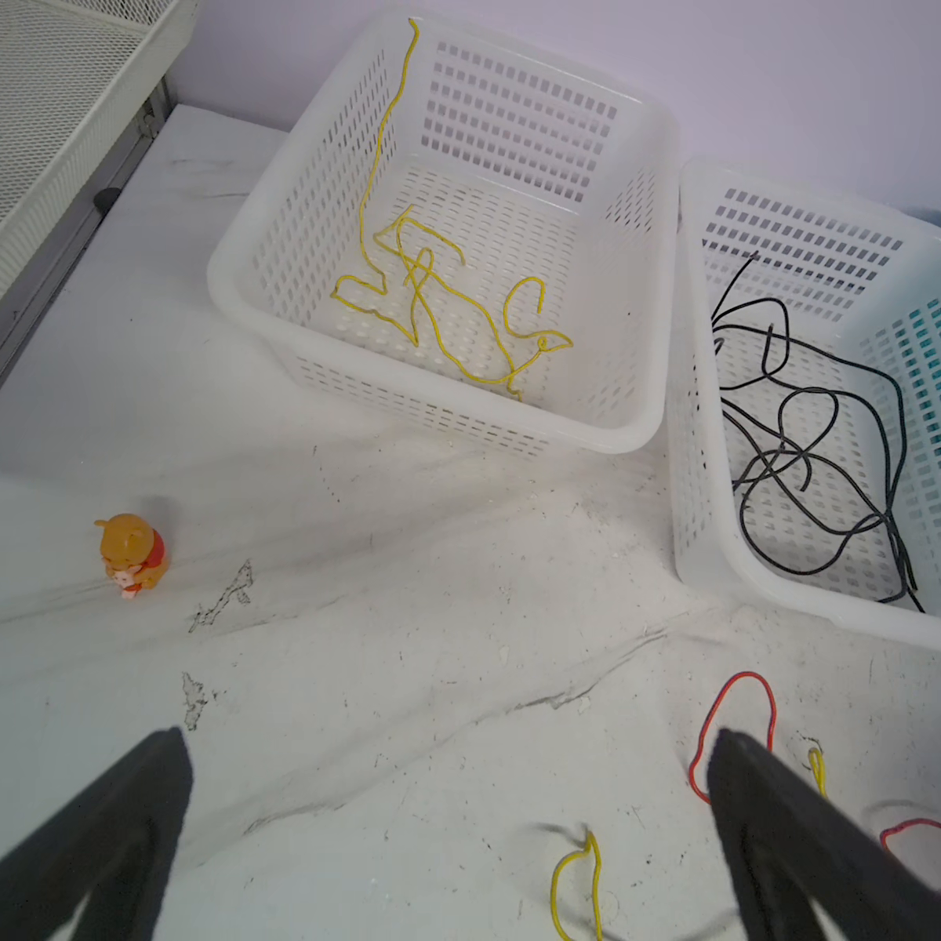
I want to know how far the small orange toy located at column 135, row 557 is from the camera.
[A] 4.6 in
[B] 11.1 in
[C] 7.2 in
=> B
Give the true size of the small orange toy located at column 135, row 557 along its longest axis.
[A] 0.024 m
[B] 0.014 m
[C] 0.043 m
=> C
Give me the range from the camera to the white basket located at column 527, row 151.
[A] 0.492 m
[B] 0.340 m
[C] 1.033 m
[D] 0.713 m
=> A
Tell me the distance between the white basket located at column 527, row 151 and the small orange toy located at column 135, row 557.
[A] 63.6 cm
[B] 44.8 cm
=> B
